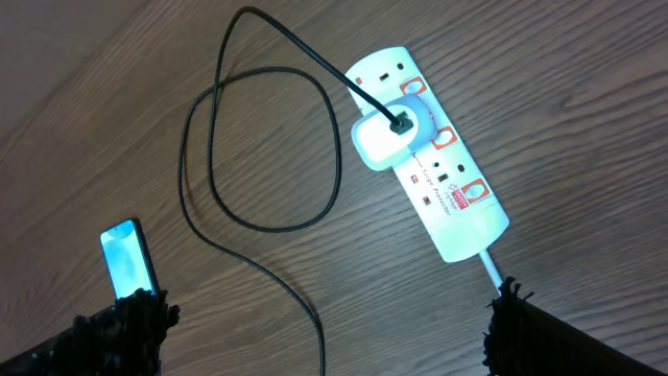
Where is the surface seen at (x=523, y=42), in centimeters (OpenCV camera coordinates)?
(17.1, -12.8, 29.9)

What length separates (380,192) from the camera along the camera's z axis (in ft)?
1.136

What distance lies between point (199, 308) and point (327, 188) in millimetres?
234

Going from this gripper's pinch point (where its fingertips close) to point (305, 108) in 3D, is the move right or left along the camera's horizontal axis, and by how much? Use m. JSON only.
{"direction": "left", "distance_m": 0.028}

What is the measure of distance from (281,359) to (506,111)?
14.00 inches

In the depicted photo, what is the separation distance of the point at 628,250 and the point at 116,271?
0.583 meters

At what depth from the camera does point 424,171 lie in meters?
0.305

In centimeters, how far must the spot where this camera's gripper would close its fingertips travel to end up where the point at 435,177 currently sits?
23.2

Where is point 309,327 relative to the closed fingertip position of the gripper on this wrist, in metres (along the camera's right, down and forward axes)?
(-0.024, 0.122, 0.282)

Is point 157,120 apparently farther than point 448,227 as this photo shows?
Yes

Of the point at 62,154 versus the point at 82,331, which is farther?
the point at 62,154

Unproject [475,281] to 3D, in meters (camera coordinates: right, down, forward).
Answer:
(0.135, 0.089, 0.315)

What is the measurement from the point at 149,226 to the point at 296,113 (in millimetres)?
262

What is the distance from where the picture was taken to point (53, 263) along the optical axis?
0.534 meters

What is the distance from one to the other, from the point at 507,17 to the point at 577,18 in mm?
54

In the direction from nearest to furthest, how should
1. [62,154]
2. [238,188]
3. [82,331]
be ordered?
[82,331] < [238,188] < [62,154]

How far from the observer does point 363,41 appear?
350mm

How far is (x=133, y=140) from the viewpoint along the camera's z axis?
469mm

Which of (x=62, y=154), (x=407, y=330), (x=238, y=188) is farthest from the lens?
(x=62, y=154)

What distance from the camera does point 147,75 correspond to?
45.8 centimetres

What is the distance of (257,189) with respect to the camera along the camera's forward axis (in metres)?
0.398

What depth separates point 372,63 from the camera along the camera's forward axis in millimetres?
321

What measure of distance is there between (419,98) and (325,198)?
146 millimetres

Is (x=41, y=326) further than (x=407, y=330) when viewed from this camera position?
Yes

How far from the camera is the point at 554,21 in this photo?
290 millimetres

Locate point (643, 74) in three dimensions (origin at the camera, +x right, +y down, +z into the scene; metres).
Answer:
(0.250, -0.089, 0.269)

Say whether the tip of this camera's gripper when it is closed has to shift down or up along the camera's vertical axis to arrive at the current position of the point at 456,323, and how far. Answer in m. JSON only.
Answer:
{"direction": "down", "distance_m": 0.096}
